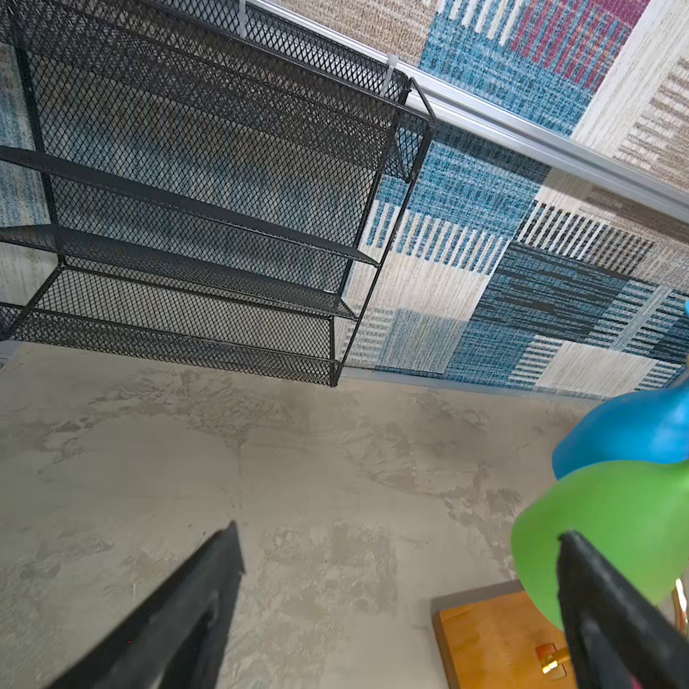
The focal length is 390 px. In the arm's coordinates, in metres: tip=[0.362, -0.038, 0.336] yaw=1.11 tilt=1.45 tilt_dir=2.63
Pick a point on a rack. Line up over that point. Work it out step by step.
Rack: pixel (226, 137)
Spot straight below the gripper: below the picture
Offset right in the picture: about -0.176 m
Offset up in the picture: about 0.411 m
Picture right, in the arm's axes = (cos(yaw), sin(yaw)) = (cos(1.11), sin(1.11)) = (0.445, 0.896)
Picture up, in the arm's axes = (-sin(yaw), cos(yaw)) = (-0.896, 0.445)
Move = offset right * picture right + offset up * picture up = -0.176 * (0.445, 0.896) + 0.411 * (-0.896, 0.445) = (-0.447, 0.025) m
Goal = tip + move = (0.362, -0.038) + (-0.447, 0.025) = (-0.085, -0.013) m
Length of the move = sqrt((-0.447)^2 + 0.025^2) = 0.448 m
Lined up before the move (within 0.02 m)? 0.448 >= 0.02, so no
